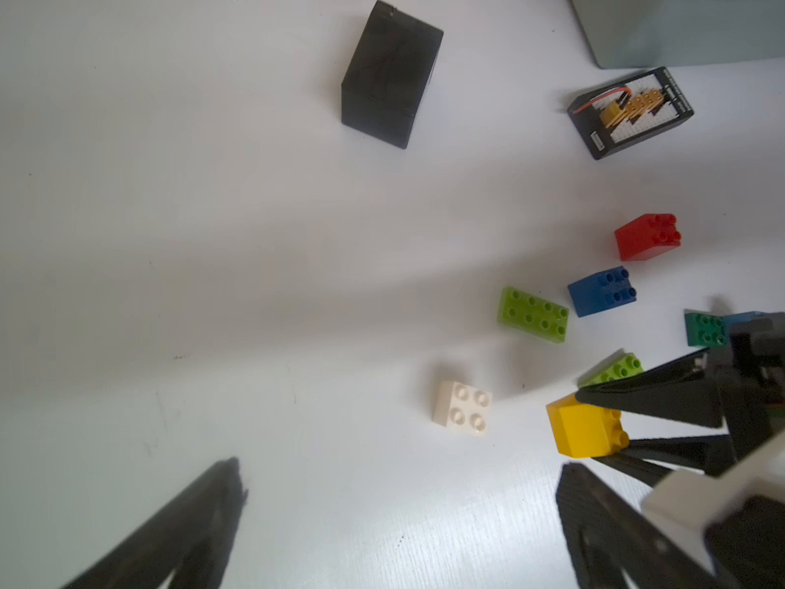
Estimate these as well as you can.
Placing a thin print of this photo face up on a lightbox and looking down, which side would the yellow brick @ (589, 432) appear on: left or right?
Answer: right
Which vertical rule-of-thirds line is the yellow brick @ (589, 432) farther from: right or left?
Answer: left
